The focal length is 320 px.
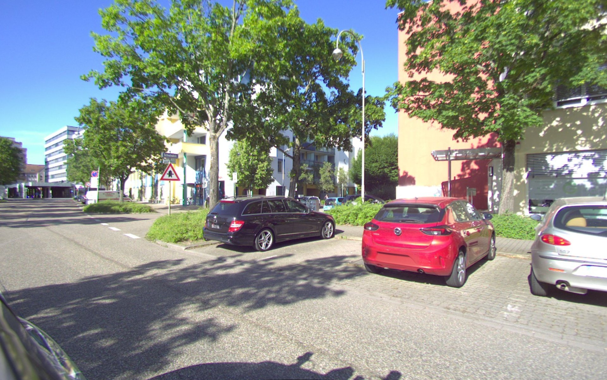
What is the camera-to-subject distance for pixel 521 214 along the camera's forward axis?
1021 centimetres

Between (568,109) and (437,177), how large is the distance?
9522mm

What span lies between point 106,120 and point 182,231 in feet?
77.4

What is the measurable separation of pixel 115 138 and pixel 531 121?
28.8 m

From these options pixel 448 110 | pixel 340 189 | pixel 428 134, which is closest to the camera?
pixel 448 110

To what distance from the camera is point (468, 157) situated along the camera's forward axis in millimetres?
19010

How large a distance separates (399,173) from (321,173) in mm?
23109

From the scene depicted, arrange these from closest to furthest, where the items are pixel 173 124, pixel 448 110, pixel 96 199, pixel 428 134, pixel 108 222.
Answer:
pixel 448 110 < pixel 108 222 < pixel 428 134 < pixel 96 199 < pixel 173 124

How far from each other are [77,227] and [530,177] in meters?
20.2

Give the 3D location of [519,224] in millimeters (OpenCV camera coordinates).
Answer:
(6801, 1079, 9724)

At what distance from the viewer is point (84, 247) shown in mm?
8680

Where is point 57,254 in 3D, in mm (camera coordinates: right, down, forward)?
(-5862, 1538, 7665)

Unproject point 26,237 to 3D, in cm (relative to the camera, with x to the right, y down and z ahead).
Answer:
(-921, 158, 1067)

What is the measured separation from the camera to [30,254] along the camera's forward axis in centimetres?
754

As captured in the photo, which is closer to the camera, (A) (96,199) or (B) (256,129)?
(B) (256,129)

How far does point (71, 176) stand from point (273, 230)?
89919 mm

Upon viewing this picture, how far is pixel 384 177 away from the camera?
1075 inches

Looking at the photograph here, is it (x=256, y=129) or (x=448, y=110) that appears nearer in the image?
(x=448, y=110)

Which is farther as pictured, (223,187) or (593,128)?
(223,187)

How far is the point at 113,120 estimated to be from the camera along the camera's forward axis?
26.8 meters

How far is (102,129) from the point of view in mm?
30533

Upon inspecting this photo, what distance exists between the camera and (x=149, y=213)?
2642cm

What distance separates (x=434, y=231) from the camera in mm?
4994
